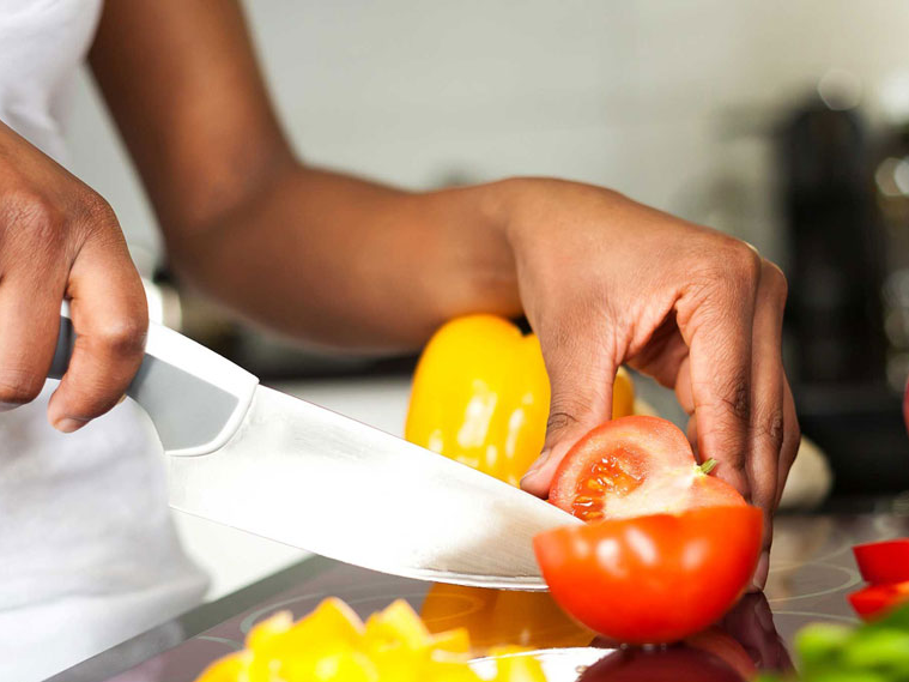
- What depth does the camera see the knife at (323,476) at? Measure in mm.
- about 646 millimeters
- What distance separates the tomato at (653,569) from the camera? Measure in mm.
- about 585 millimeters
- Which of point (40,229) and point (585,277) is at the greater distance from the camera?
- point (585,277)
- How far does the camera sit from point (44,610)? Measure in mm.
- about 700 millimeters
